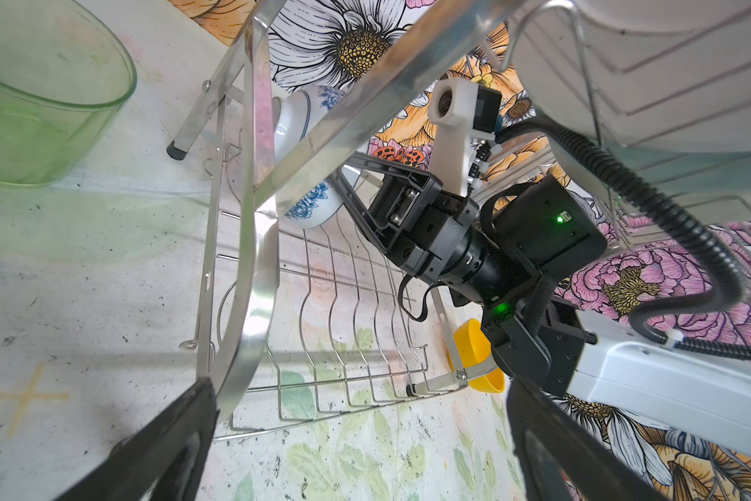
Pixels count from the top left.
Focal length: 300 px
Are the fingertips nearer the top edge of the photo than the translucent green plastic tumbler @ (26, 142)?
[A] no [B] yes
A

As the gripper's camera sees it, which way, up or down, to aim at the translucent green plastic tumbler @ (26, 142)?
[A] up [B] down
A

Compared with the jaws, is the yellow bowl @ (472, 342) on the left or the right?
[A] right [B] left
A

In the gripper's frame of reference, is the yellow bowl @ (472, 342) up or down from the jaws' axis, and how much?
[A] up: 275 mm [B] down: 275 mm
B

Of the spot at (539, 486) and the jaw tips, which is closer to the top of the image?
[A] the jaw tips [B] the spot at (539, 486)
A

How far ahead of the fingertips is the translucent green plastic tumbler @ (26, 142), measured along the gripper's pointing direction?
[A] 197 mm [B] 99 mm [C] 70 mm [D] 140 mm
B

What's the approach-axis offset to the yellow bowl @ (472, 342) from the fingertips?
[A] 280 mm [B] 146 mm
A

